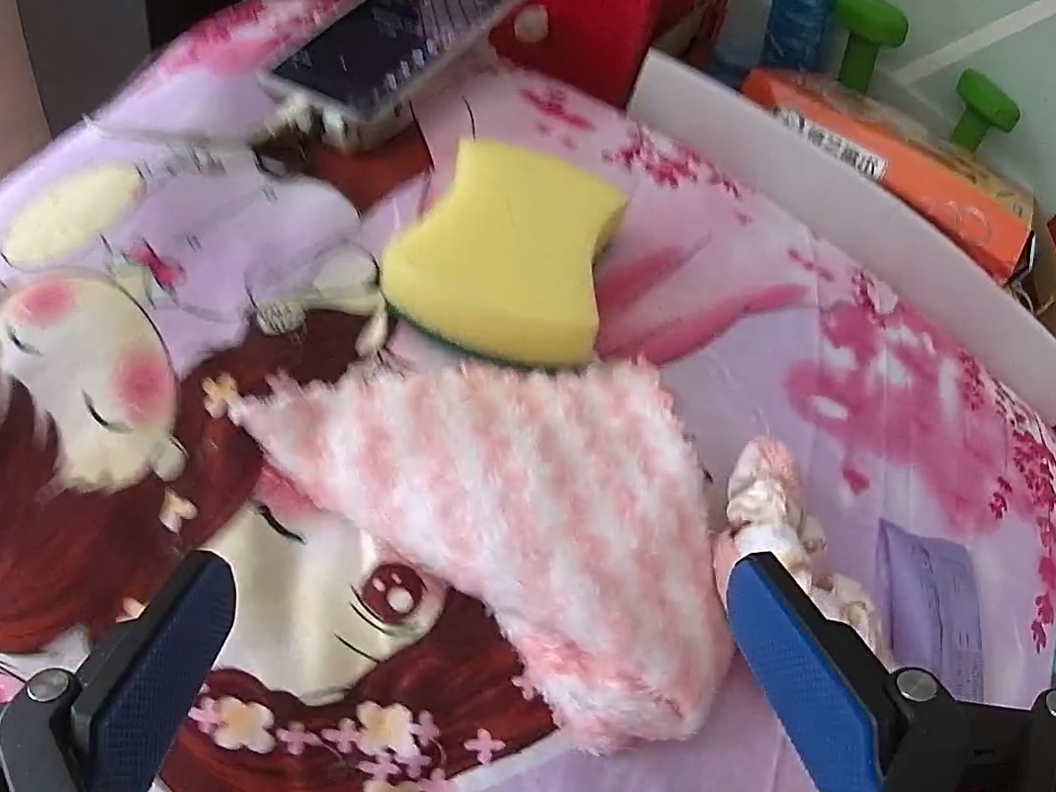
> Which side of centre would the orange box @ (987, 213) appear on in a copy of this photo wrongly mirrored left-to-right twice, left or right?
right
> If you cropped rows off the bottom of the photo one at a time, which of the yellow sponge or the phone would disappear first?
the yellow sponge
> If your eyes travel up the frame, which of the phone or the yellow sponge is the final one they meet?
the phone
